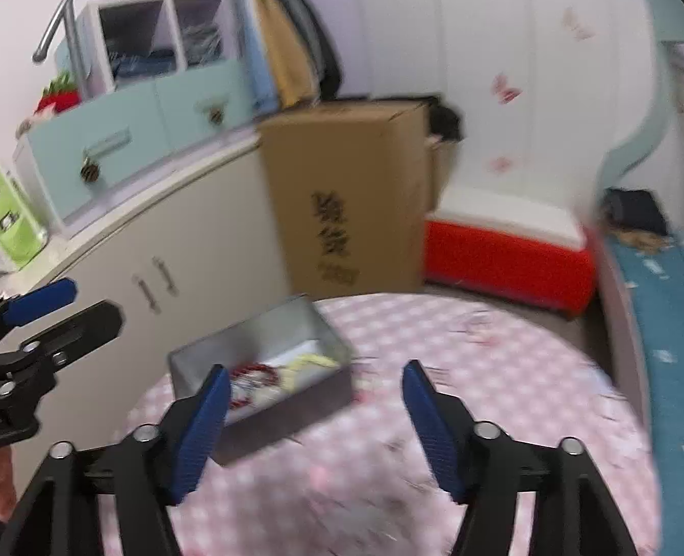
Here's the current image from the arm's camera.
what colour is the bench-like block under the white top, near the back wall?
It's red.
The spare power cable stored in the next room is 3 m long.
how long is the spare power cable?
3 m long
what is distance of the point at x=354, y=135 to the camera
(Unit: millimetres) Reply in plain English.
From where the picture was taken, the point at x=354, y=135 is about 745 mm away.
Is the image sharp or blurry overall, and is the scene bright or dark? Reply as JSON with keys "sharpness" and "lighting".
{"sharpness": "blurry", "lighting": "bright"}
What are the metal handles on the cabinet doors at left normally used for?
They're for pulling the cabinet doors open and shut.
